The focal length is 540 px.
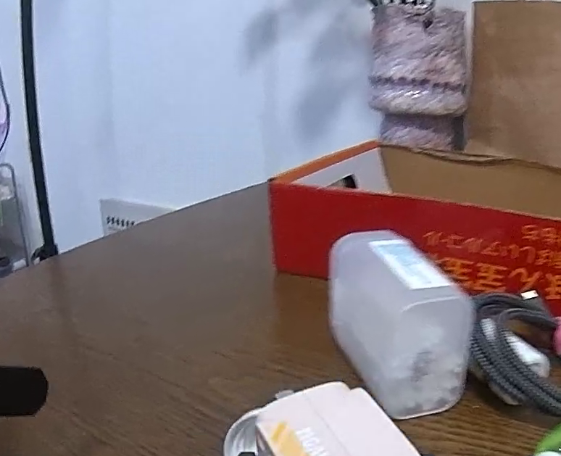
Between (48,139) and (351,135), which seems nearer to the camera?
(351,135)

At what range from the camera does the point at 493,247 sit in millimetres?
329

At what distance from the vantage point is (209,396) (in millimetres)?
266

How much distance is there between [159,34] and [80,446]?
42.38 inches

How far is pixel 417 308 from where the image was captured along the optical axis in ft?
0.715

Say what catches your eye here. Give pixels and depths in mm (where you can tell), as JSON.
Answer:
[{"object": "brown paper bag", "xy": [545, 84], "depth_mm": 614}, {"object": "clear plastic box", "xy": [399, 313]}, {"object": "open red cardboard box", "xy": [452, 243], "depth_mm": 342}]

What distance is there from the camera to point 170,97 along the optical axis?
1.165 metres

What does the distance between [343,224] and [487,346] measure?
6.40 inches

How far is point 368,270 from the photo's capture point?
0.836 ft

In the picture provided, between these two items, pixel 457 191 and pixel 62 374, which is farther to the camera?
pixel 457 191

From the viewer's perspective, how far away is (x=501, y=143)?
675 mm

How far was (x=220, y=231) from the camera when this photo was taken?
20.88 inches

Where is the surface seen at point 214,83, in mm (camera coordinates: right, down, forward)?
(-137, -297, 1071)

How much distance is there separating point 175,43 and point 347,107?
453 millimetres

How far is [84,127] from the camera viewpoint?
1414mm

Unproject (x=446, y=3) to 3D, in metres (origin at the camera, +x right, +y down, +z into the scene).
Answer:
(0.234, -0.345, 0.734)

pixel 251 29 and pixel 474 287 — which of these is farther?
pixel 251 29

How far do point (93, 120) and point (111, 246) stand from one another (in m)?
0.984
